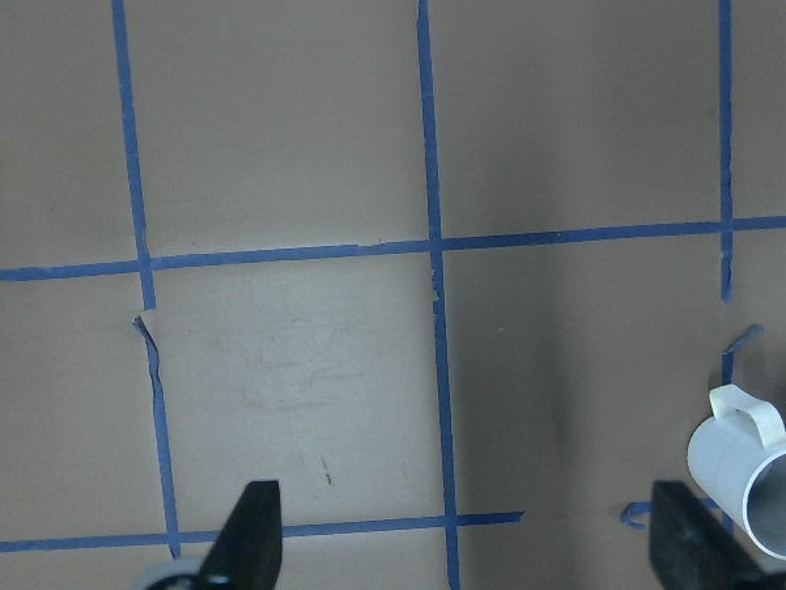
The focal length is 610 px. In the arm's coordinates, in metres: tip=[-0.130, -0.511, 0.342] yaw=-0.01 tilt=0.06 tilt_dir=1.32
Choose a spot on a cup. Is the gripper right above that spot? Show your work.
Cup: at (743, 471)
Spot straight below the gripper: (426, 325)
Gap right in the picture ≈ 0.224 m
Gap up in the picture ≈ -0.102 m
Picture right, in the arm's axes = (cos(yaw), sin(yaw)) = (cos(-0.01), sin(-0.01)) = (1.000, -0.010)
Picture up, in the arm's axes = (-sin(yaw), cos(yaw)) = (0.010, 1.000)
Move = gap right × picture right + gap up × picture up = 0.224 × (1.000, -0.010) + (-0.102) × (0.010, 1.000) = (0.223, -0.104) m
Goal = tip + move = (-0.130, -0.511) + (0.223, -0.104) = (0.093, -0.615) m
Length of the move = √(0.223² + (-0.104)²) = 0.246 m
Lined up (within 0.02 m)? 0.246 ≥ 0.02, so no
